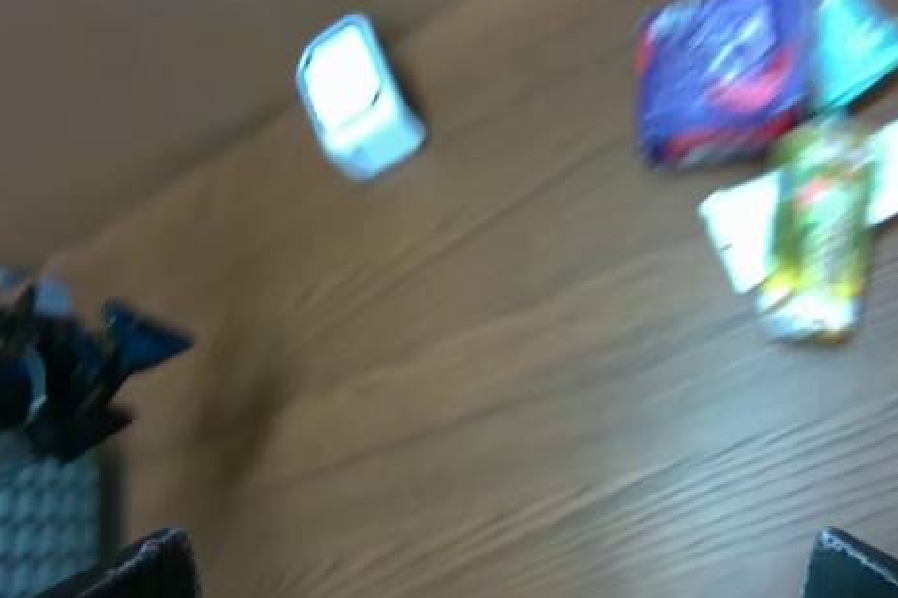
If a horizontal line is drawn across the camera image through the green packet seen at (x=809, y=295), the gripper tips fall below it.
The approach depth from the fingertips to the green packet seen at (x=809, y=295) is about 32 centimetres.
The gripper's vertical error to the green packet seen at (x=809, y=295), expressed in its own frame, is 8 centimetres down.
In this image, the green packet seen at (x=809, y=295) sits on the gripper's right.
